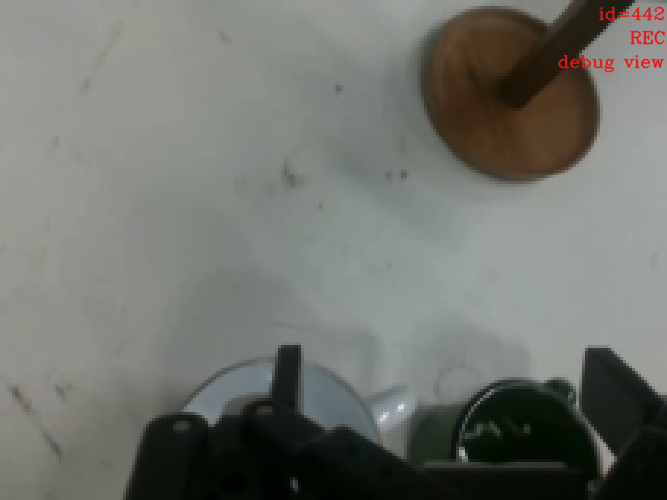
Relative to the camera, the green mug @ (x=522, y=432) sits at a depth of 14 inches.
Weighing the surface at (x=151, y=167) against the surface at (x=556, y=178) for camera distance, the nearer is the surface at (x=151, y=167).
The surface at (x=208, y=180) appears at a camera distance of 16 inches.
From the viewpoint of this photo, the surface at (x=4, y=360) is 14 inches away.
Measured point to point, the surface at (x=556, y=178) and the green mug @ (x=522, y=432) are 9 inches apart.
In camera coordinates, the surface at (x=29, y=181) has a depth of 15 inches.
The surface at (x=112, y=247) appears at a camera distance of 15 inches.
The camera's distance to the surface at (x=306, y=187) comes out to 17 inches.
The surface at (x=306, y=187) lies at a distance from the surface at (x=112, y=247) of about 5 inches.
